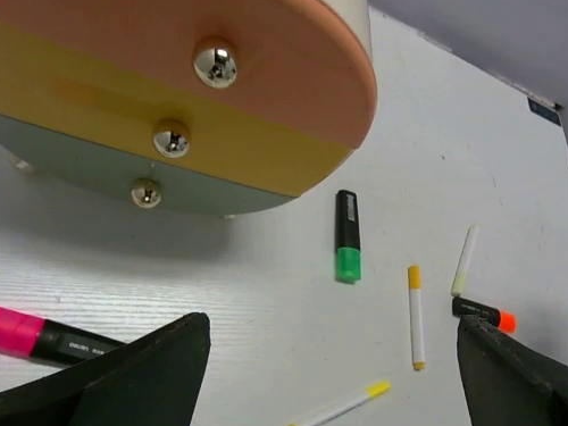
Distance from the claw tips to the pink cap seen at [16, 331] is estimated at 26.1 cm.
